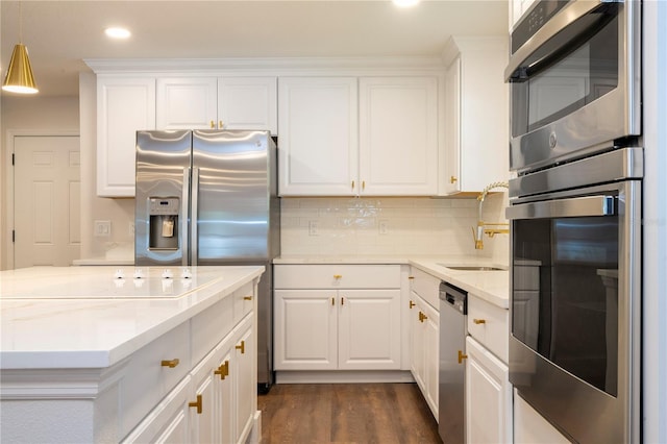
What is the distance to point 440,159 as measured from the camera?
3.51m

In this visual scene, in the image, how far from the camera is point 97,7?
8.81 feet

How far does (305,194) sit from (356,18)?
4.22 ft

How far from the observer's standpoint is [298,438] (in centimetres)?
247

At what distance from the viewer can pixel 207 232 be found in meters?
3.09

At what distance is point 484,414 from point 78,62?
363 centimetres

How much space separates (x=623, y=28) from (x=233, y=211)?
2.54 m

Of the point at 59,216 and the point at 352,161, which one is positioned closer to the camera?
the point at 352,161

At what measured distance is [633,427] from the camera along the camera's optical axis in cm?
84

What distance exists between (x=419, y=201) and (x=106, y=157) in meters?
2.46

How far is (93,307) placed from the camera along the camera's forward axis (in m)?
1.14

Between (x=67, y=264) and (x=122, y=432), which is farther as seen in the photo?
(x=67, y=264)

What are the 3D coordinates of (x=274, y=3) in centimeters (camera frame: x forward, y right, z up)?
(264, -33, 123)

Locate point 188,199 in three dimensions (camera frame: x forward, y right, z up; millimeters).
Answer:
(3080, -955, 147)

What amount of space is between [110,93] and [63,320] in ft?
9.95

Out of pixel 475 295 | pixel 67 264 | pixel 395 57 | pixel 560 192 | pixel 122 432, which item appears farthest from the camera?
pixel 67 264

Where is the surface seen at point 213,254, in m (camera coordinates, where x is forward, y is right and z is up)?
(3.09, -0.79, -0.22)

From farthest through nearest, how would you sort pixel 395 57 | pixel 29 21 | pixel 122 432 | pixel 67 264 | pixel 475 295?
pixel 67 264
pixel 395 57
pixel 29 21
pixel 475 295
pixel 122 432

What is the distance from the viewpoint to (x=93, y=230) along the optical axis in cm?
387

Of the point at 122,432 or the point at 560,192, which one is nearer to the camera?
the point at 122,432

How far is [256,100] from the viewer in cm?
350

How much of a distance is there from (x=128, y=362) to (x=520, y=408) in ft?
3.73

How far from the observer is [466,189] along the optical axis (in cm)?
314
